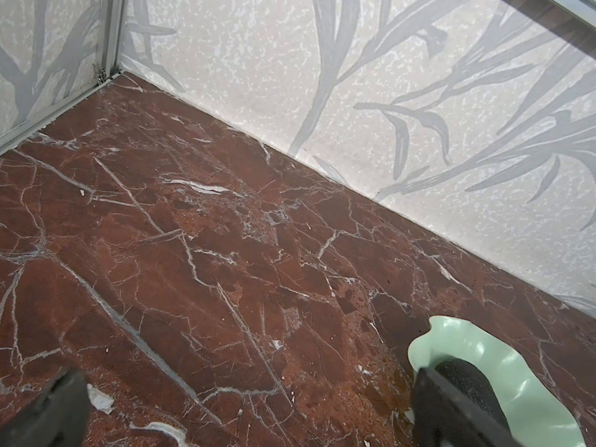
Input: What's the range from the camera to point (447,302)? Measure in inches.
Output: 23.2 in
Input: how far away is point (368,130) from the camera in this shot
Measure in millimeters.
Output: 637 mm
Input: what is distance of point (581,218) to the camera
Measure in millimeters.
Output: 727 mm
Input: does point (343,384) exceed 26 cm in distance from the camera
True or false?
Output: true
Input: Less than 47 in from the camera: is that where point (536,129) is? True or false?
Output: true
